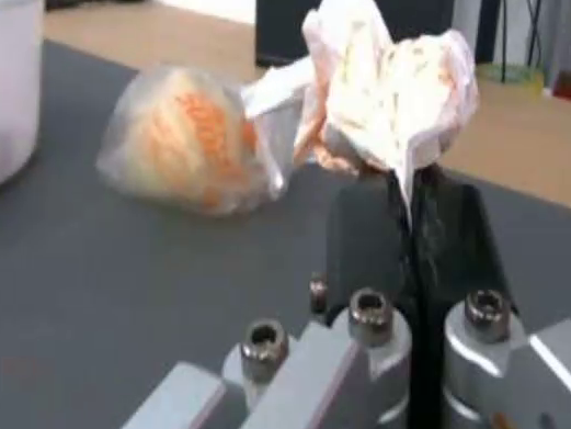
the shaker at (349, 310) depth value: Shaker not visible.
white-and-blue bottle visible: False.
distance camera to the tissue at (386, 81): 13.6 centimetres.
